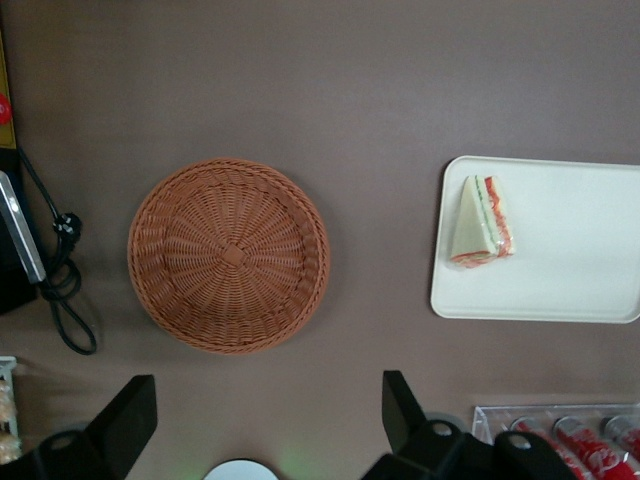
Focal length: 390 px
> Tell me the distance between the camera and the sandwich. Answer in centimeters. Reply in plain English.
The camera is separated from the sandwich by 57.4 cm.
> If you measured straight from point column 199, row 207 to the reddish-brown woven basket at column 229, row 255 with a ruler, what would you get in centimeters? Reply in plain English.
The distance from point column 199, row 207 to the reddish-brown woven basket at column 229, row 255 is 8.7 cm.
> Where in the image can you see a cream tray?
column 570, row 260
